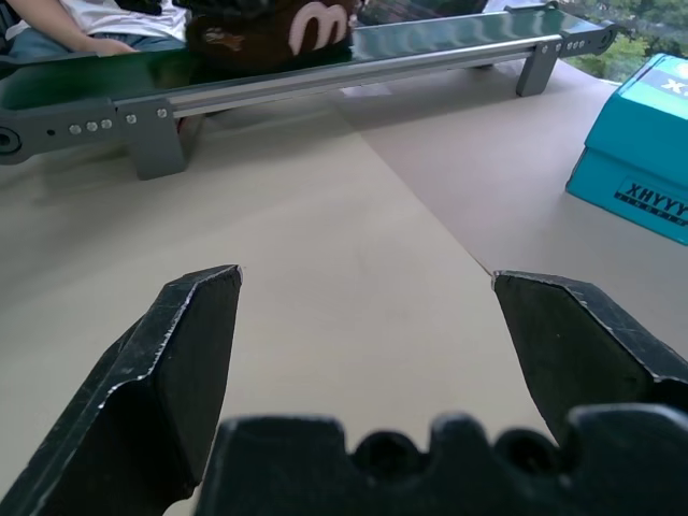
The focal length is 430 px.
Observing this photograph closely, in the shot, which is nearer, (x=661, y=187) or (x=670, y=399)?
(x=670, y=399)

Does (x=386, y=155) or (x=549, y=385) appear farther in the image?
(x=386, y=155)

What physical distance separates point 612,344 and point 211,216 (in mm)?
280

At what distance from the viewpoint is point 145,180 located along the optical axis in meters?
0.329

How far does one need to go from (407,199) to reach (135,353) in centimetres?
30.6

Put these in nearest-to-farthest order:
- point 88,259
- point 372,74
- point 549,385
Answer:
point 549,385 → point 88,259 → point 372,74

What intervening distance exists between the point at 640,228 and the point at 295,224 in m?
0.285

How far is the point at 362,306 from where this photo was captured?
25.7cm

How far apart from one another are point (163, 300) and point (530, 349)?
7.2cm

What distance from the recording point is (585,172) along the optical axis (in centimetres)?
36.0

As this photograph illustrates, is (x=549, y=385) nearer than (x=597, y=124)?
Yes

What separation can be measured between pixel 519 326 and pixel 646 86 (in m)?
0.349

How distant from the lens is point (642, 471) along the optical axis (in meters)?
0.045

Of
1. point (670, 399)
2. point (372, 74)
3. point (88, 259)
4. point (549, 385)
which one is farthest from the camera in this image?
point (372, 74)

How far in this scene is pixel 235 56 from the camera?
0.321 m

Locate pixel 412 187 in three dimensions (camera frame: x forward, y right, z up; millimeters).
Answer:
(369, 63, 60)

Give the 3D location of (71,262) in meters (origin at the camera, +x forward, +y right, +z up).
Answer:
(0.262, -0.167, -0.003)

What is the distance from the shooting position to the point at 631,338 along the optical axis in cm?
6.3

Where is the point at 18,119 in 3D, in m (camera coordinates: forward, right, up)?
(0.263, -0.201, 0.086)

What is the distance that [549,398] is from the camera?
80mm

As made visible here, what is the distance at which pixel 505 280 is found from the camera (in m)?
0.098

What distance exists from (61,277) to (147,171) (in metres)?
0.108

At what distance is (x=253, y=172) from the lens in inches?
13.77
